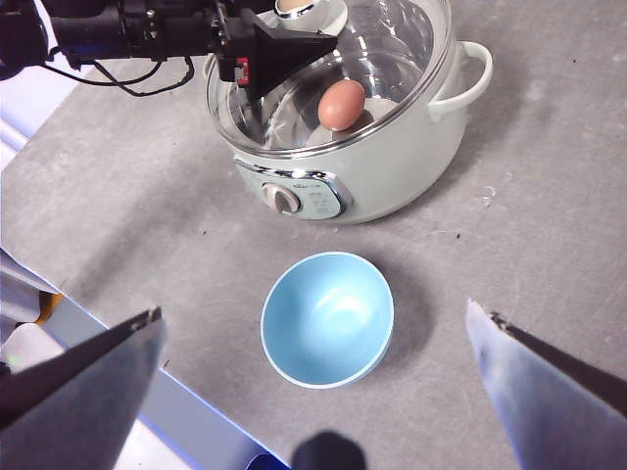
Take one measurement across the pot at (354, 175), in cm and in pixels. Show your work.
Real size ~ 23.9 cm
Endpoints: (236, 165), (489, 53)
Apparent size = sqrt((489 - 236)**2 + (165 - 53)**2) = 277 px
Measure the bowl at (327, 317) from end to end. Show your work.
Real size ~ 11.7 cm
Endpoints: (327, 253), (327, 388)
Apparent size = 388 - 253 = 135 px
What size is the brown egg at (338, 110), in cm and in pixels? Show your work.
Real size ~ 5.3 cm
Endpoints: (330, 128), (353, 81)
Apparent size = sqrt((353 - 330)**2 + (128 - 81)**2) = 52 px
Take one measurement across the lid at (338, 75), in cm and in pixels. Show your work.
Real size ~ 22.4 cm
Endpoints: (219, 130), (450, 25)
Apparent size = sqrt((450 - 219)**2 + (130 - 25)**2) = 254 px
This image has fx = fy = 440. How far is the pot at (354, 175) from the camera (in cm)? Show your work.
Distance from the camera = focal length * real size / apparent size = 440 * 23.9 / 277 = 38.0 cm
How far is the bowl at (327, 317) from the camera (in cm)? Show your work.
Distance from the camera = focal length * real size / apparent size = 440 * 11.7 / 135 = 38.1 cm
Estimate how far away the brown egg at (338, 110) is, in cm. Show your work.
Distance from the camera = focal length * real size / apparent size = 440 * 5.3 / 52 = 44.8 cm
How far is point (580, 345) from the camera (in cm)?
34.8
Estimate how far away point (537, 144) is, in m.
0.443
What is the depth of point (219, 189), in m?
0.572
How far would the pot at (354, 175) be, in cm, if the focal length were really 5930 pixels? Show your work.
Distance from the camera = focal length * real size / apparent size = 5930 * 23.9 / 277 = 511.6 cm
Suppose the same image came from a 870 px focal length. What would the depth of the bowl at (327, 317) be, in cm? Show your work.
Distance from the camera = focal length * real size / apparent size = 870 * 11.7 / 135 = 75.4 cm
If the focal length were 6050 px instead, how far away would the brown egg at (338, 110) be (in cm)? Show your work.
Distance from the camera = focal length * real size / apparent size = 6050 * 5.3 / 52 = 616.6 cm
